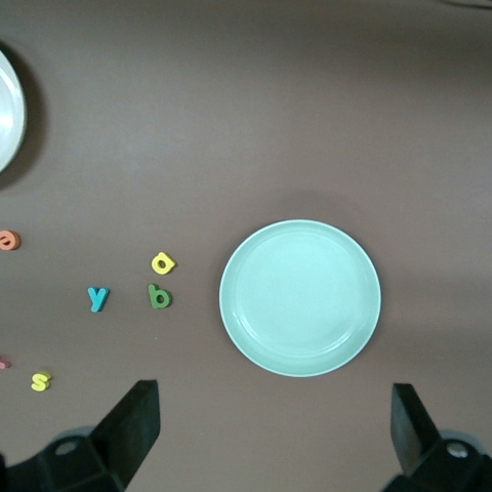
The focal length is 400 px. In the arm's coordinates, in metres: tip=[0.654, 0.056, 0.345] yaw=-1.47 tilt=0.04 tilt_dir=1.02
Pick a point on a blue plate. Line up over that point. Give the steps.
Blue plate: pixel (300, 286)
Spot straight below the gripper: (303, 270)
Error right in the image ≈ -0.003 m
Error up in the image ≈ -0.021 m
Image right, in the arm's axes = (cos(yaw), sin(yaw)) = (cos(-1.47), sin(-1.47)) = (0.101, -0.995)
Image up, in the arm's axes = (-sin(yaw), cos(yaw)) = (0.995, 0.101)
Move = error right · image right + error up · image up = -0.003 · (0.101, -0.995) + (-0.021) · (0.995, 0.101) = (-0.021, 0.001) m
New position = tip + move = (0.654, 0.056) + (-0.021, 0.001) = (0.633, 0.057) m
Distance to move = √((-0.021)² + 0.001²) = 0.021 m
Lined up to begin with (within 0.02 m)? 0.021 ≥ 0.02, so no
